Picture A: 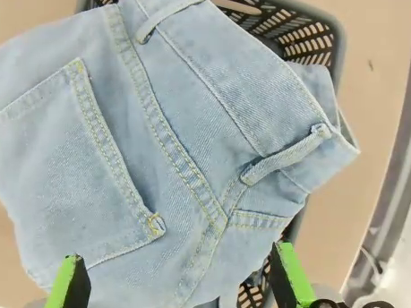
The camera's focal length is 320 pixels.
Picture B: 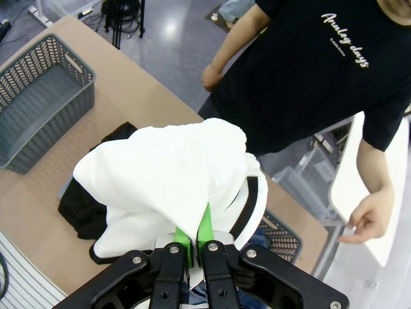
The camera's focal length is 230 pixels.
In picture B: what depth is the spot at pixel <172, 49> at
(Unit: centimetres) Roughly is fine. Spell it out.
one hundred seventy-five centimetres
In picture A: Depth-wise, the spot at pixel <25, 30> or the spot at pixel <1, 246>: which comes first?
the spot at pixel <25, 30>
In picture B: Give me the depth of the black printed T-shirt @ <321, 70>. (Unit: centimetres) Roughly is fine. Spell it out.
forty-three centimetres
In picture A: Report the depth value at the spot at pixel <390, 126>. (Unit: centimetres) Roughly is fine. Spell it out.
forty-two centimetres
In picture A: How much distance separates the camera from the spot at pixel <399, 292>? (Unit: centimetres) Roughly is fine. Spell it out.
one hundred thirty-one centimetres
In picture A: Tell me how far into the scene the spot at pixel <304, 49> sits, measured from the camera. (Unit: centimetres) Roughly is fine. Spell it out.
thirty-two centimetres
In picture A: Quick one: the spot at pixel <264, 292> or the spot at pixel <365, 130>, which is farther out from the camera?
the spot at pixel <365, 130>
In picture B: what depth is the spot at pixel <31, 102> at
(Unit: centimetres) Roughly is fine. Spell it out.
fifty centimetres
